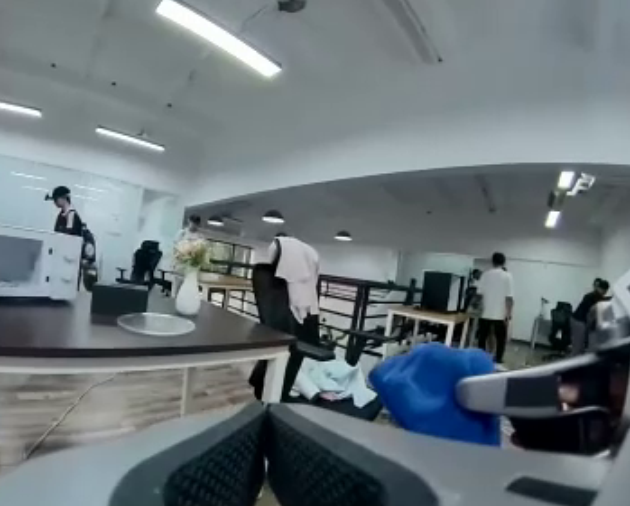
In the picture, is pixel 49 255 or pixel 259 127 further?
pixel 259 127

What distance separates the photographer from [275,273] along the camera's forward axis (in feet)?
4.336

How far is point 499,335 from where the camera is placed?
3.498m

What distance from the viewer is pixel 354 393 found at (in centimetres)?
120.5

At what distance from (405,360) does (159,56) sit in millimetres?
4629

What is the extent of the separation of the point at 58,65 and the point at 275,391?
554.3 cm

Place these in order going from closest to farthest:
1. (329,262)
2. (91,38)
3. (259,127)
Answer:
(91,38)
(259,127)
(329,262)

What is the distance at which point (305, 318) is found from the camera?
1.457m

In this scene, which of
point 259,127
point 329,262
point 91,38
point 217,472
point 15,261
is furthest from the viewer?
point 329,262

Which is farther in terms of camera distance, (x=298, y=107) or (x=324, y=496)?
(x=298, y=107)

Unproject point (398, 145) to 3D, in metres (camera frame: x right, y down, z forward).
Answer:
(0.934, -1.180, 2.933)

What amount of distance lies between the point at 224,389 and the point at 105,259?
14.241ft

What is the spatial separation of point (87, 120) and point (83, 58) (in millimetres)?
1543

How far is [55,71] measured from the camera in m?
2.777

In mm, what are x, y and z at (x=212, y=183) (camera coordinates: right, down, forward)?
(-2084, -1468, 5267)

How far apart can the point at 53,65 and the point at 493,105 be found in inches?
238.26

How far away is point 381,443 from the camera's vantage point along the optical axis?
0.076 metres

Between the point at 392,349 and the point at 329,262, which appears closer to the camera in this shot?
the point at 392,349

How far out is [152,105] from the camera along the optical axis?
4208 mm

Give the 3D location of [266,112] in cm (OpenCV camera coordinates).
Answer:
(-74.8, -234.8, 423.8)

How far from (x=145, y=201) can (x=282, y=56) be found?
160.32 inches

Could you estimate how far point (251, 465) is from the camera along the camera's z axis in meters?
0.083

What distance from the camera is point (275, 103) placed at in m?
4.057
